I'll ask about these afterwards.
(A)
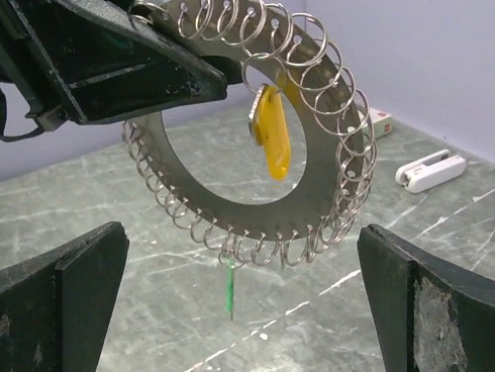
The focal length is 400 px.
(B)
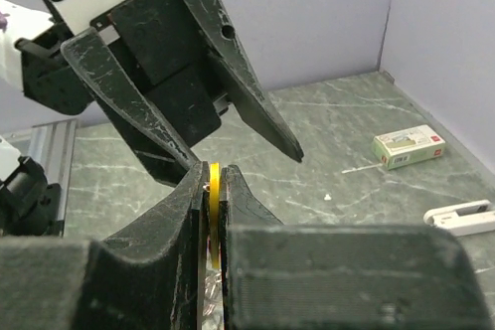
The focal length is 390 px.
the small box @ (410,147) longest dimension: 11.9 centimetres.
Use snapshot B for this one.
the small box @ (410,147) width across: 6.2 centimetres.
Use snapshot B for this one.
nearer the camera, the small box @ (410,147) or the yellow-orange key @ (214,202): The yellow-orange key.
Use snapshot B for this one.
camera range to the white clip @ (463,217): 56.9 centimetres.
